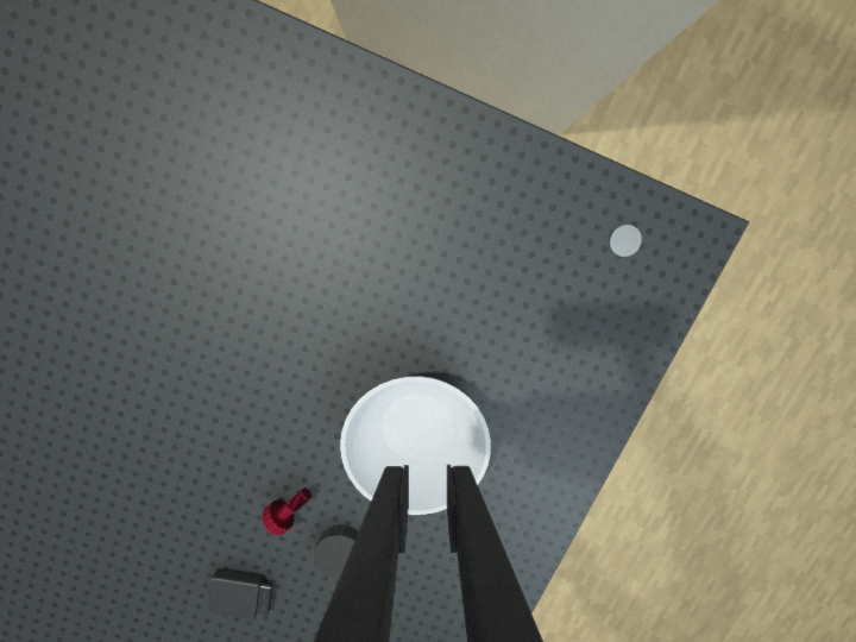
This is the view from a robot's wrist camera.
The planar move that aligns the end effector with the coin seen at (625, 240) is five inches right and four inches up.
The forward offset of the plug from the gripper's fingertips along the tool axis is six inches.
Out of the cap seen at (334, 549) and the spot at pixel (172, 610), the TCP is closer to the cap seen at (334, 549).
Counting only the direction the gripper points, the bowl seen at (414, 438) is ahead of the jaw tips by six inches.
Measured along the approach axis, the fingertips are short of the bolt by six inches.
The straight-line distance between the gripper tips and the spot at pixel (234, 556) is eleven inches.
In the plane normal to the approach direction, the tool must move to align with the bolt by four inches left and four inches down.
